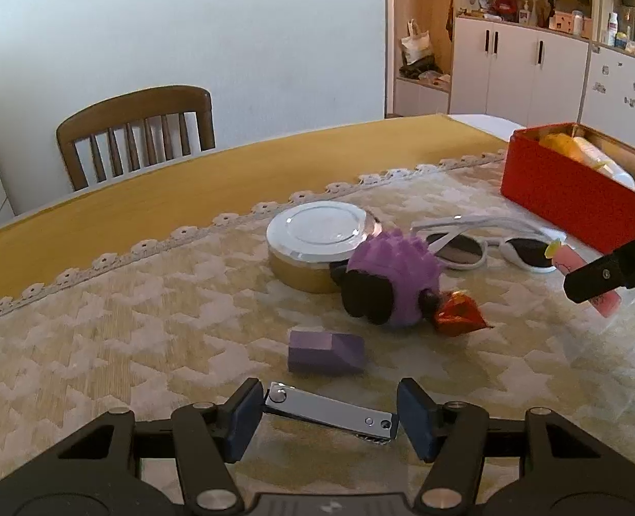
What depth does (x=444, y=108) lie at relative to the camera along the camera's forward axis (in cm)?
253.7

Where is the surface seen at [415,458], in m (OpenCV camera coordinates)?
(0.041, 0.084, 0.142)

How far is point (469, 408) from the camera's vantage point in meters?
0.095

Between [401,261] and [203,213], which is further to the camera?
[203,213]

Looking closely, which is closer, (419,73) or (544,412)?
(544,412)

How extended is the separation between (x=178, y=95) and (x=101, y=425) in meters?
0.933

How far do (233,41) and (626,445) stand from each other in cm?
117.8

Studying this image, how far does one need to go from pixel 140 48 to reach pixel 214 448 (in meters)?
1.090

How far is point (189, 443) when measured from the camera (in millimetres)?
77

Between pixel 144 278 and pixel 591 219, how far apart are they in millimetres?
352

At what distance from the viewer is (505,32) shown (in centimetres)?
180.9

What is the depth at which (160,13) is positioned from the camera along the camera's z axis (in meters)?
0.822

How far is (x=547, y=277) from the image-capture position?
0.236m

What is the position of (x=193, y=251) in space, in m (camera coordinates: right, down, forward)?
(-0.092, -0.006, 0.276)

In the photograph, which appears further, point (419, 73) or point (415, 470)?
point (419, 73)

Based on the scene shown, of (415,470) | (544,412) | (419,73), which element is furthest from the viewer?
(419,73)

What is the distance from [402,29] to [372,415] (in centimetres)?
319.4

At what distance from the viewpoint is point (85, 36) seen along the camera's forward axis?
2.457 feet

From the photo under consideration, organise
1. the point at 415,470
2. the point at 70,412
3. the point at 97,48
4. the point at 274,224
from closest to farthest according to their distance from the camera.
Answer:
the point at 415,470 → the point at 70,412 → the point at 274,224 → the point at 97,48

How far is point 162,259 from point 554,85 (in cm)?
222.8

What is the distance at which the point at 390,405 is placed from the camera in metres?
0.166

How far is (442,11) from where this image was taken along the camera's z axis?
243.2cm

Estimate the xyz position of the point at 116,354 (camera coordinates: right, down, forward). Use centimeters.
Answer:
(-11.7, 5.3, 19.5)
